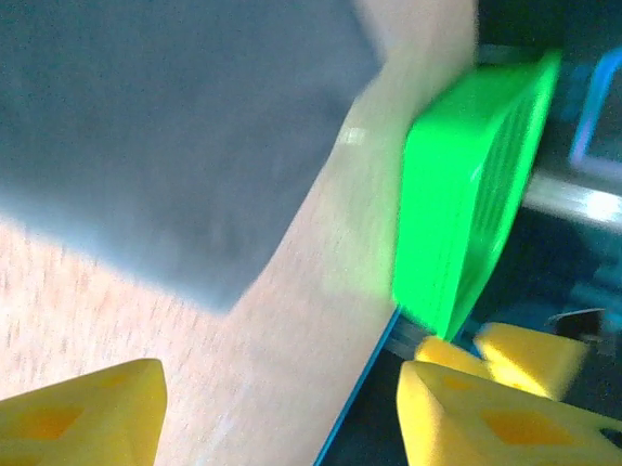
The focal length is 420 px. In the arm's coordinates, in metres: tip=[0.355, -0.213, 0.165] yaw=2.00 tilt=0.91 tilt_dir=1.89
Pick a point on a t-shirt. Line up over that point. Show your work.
T-shirt: at (134, 108)
Where the gripper would land: (11, 199)
Gap right in the image ≈ 0.056 m
Gap up in the image ≈ 0.025 m
Image right, in the arm's axes = (cos(yaw), sin(yaw)) = (cos(2.00), sin(2.00)) = (-0.416, 0.909)
Image up, in the arm's axes = (-sin(yaw), cos(yaw)) = (-0.909, -0.416)
Move = gap right × image right + gap up × image up = 0.056 × (-0.416, 0.909) + 0.025 × (-0.909, -0.416) = (-0.046, 0.041) m
Target = tip + move = (0.355, -0.213) + (-0.046, 0.041) = (0.309, -0.172) m
Length of the move = √((-0.046)² + 0.041²) = 0.062 m
Lined up already (within 0.02 m)? 0.062 ≥ 0.02, so no
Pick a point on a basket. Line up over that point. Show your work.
Basket: at (470, 184)
Where the gripper would land: (11, 199)
Gap right in the image ≈ 0.365 m
Gap up in the image ≈ -0.109 m (as if seen from straight overhead; perspective puts the point's pixel above the landing spot)
Image right, in the arm's axes = (cos(yaw), sin(yaw)) = (cos(2.00), sin(2.00)) = (-0.416, 0.909)
Image up, in the arm's axes = (-sin(yaw), cos(yaw)) = (-0.909, -0.416)
Move = gap right × image right + gap up × image up = 0.365 × (-0.416, 0.909) + (-0.109) × (-0.909, -0.416) = (-0.053, 0.377) m
Target = tip + move = (0.355, -0.213) + (-0.053, 0.377) = (0.302, 0.164) m
Length of the move = √((-0.053)² + 0.377²) = 0.381 m
Lined up already (within 0.02 m)? 0.381 ≥ 0.02, so no
